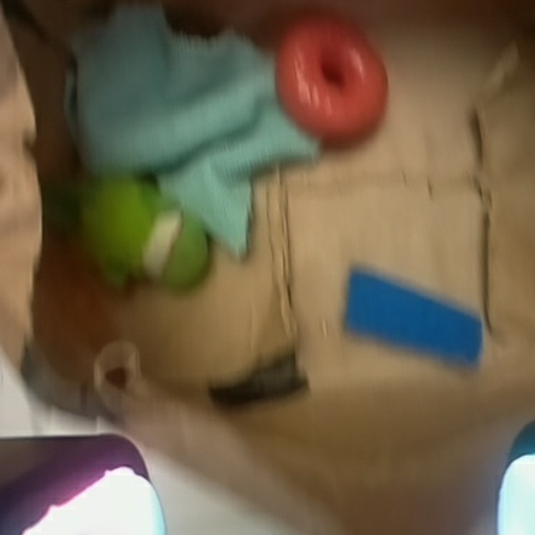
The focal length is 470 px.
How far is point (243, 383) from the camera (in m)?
0.246
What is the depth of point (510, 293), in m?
0.247
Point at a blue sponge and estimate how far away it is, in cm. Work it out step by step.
Location: (413, 318)
Opposite edges: (346, 298), (481, 336)
Apparent size = √((481 - 346)² + (336 - 298)²) = 140 px
Actual size ≈ 7.2 cm
Distance from the camera = focal length · actual size / apparent size = 470 · 7.2 / 140 = 24.2 cm
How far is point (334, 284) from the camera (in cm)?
25.5
